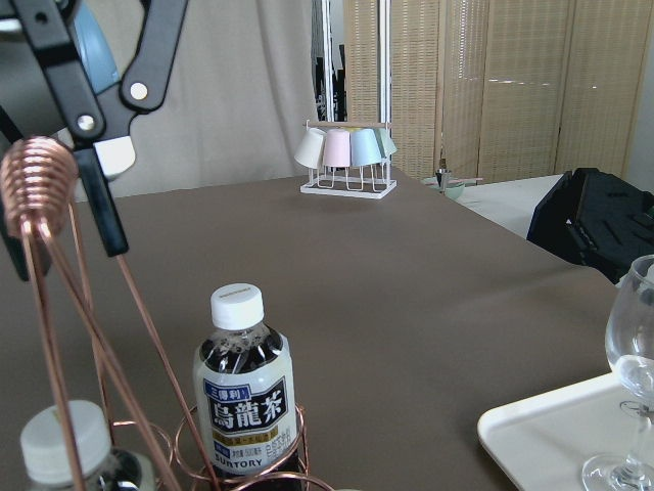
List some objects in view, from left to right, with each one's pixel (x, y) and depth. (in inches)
beige curtain: [239, 96]; 73.7 in
oolong tea bottle: [244, 385]; 10.7 in
pastel cup: [309, 152]; 46.8 in
pastel cup: [336, 152]; 45.3 in
white cup rack: [344, 181]; 51.7 in
pastel cup: [365, 148]; 44.6 in
pastel cup: [386, 146]; 47.3 in
white tray: [543, 442]; 17.1 in
woven folding screen: [608, 46]; 84.3 in

